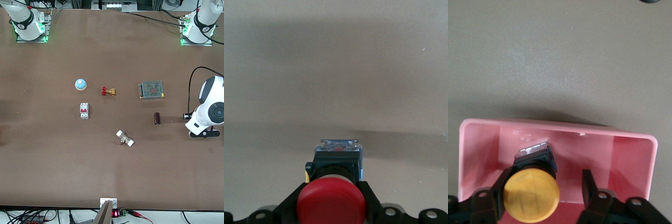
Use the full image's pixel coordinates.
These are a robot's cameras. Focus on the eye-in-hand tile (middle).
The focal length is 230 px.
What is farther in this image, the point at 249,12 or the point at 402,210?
the point at 249,12

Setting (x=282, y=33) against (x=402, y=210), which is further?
(x=282, y=33)

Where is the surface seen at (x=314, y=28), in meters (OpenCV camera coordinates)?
(-0.017, -0.069, 0.192)

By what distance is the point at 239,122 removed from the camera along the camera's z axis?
0.804 ft

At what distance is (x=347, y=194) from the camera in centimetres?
12.2

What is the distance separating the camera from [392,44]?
184 millimetres

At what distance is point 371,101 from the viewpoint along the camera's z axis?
20.7 cm

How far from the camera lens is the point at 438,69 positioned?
0.184 m

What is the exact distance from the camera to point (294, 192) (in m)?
0.145

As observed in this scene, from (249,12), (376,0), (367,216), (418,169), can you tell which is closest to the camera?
(367,216)

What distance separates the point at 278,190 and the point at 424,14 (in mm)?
234

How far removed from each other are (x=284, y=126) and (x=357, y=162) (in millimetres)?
100

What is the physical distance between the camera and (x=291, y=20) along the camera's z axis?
19.3cm

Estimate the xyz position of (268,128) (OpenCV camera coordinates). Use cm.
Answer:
(-6.8, 1.6, 24.1)

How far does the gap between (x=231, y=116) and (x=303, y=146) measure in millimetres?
81

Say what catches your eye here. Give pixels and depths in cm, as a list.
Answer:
- red button (331, 208): 12.3 cm
- bare brown tabletop (348, 49): 19.3 cm

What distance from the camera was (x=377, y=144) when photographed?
22.3 centimetres

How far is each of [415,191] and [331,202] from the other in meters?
0.144
